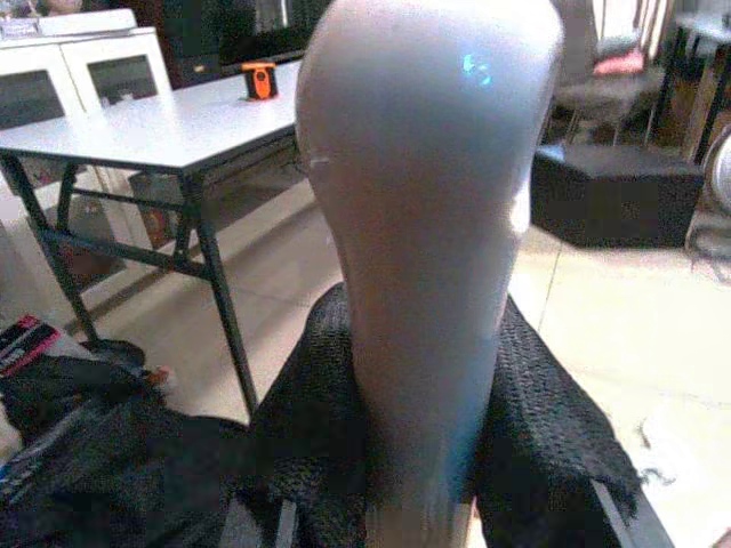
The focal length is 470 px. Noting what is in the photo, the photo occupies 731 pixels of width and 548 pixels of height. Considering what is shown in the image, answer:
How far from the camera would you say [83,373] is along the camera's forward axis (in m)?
0.905

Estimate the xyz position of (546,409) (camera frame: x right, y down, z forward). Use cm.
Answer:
(2.4, 1.8, 6.3)

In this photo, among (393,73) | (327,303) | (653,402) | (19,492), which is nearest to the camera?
(393,73)

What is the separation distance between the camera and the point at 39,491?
0.788 meters

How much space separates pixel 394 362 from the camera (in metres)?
0.058

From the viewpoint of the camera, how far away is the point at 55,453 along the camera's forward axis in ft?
2.696

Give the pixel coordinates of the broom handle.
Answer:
(423, 228)

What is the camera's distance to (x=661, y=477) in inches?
35.78

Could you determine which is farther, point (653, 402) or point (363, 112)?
point (653, 402)

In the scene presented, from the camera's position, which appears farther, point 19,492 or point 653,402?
point 653,402

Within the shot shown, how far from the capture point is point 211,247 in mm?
809

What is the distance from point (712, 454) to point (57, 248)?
154.5 centimetres

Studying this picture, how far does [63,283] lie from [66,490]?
2.016 ft

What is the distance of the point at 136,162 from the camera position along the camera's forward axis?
2.314ft

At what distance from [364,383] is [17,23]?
5.946 feet

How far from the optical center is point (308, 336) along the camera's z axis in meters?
0.072

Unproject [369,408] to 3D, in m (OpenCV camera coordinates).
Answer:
(0.000, 0.018, 0.064)
